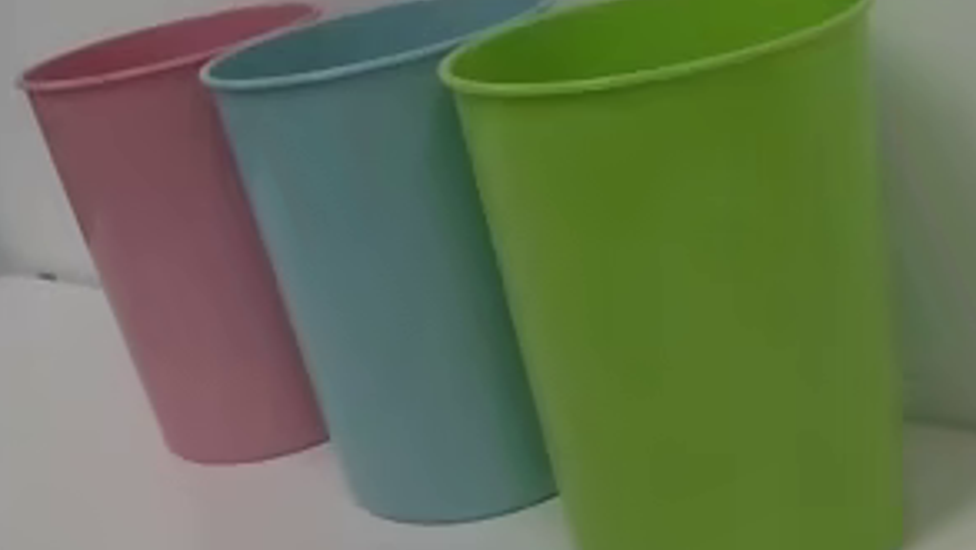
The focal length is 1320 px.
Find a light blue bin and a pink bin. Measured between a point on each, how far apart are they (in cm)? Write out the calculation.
Light blue bin: at (354, 171), depth ≈ 55.3 cm
Pink bin: at (151, 171), depth ≈ 65.7 cm
Offset across the image ≈ 12.5 cm
Depth offset = 65.7 - 55.3 = 10.4 cm
Distance = √(offset across the image² + depth offset²) = √(12.5² + 10.4²) = 16.3 cm
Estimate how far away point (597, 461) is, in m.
0.518
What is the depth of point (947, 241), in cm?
59.0
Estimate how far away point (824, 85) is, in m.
0.451
